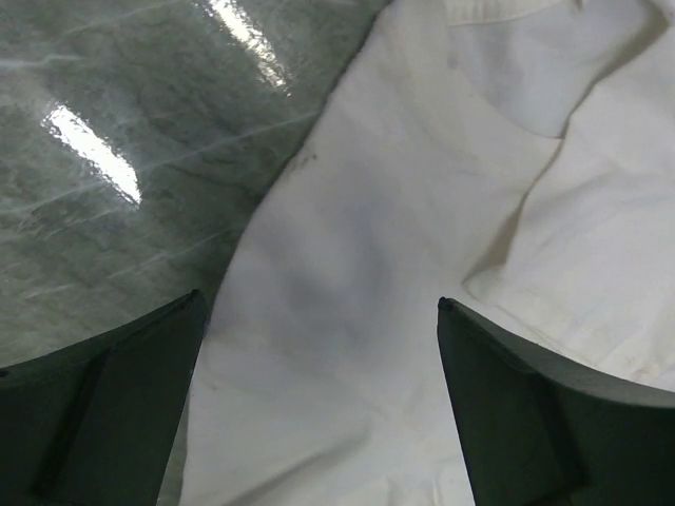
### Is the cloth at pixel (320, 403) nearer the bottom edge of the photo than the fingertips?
Yes.

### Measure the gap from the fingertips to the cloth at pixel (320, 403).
10.5 cm.

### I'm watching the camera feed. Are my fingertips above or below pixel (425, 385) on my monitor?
Above.

